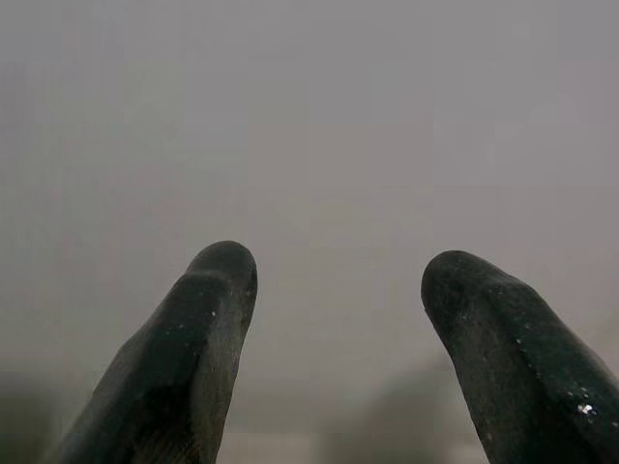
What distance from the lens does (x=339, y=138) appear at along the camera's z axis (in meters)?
0.256

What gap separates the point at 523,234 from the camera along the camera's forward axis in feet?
1.008

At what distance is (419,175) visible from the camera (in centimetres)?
27.3

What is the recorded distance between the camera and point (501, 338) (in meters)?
0.066

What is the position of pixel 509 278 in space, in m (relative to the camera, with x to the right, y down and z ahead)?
(0.040, 0.010, 0.079)

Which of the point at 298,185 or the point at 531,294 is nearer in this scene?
the point at 531,294

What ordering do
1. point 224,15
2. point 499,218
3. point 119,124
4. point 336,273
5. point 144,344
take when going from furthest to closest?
point 336,273 → point 499,218 → point 119,124 → point 224,15 → point 144,344

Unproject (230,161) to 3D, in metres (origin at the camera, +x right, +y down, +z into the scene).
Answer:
(-0.058, -0.048, 0.272)

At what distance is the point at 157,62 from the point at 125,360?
212 millimetres

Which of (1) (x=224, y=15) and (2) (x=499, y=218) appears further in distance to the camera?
(2) (x=499, y=218)

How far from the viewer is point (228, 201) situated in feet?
0.974

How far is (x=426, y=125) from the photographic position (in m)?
0.246

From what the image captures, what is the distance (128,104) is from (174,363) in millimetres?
232

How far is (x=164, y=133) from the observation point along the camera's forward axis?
0.847 feet

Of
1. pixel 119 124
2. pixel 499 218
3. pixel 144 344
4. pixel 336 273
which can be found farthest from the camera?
pixel 336 273

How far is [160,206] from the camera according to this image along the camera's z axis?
303 mm

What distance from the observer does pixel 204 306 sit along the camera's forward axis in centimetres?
6.8

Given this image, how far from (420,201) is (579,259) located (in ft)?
0.511

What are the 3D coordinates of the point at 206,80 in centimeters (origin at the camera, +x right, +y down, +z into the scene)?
(-6.4, -8.9, 23.2)

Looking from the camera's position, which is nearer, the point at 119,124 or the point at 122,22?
the point at 122,22

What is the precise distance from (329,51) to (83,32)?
0.446 feet

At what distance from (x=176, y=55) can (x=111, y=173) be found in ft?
0.357

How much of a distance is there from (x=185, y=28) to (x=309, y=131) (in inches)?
3.62
